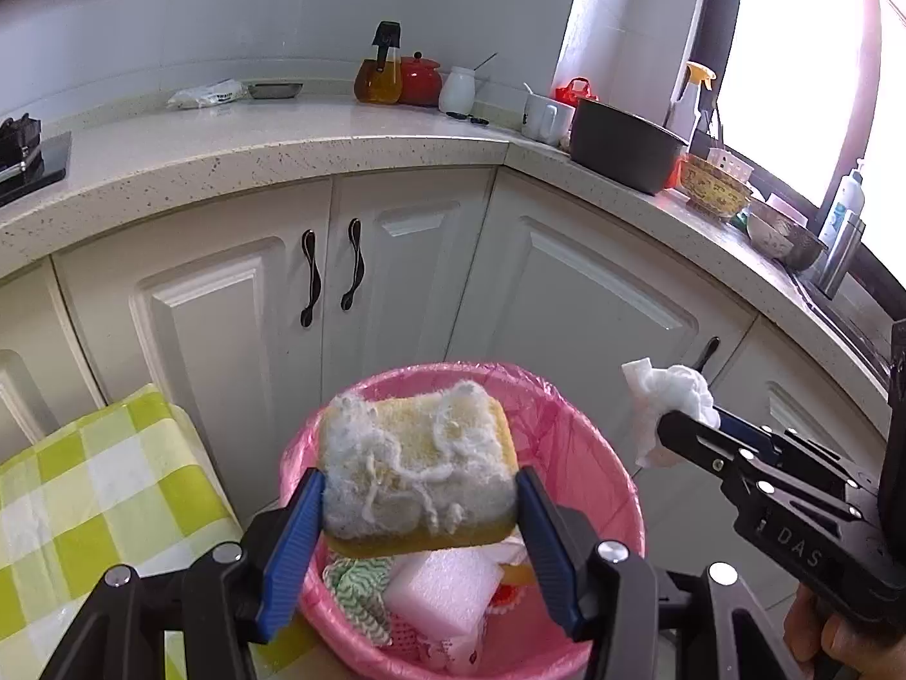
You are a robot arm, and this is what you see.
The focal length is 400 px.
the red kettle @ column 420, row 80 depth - 685 millimeters
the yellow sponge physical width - 59 millimeters
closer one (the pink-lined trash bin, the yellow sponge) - the yellow sponge
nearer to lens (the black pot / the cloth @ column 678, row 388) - the cloth
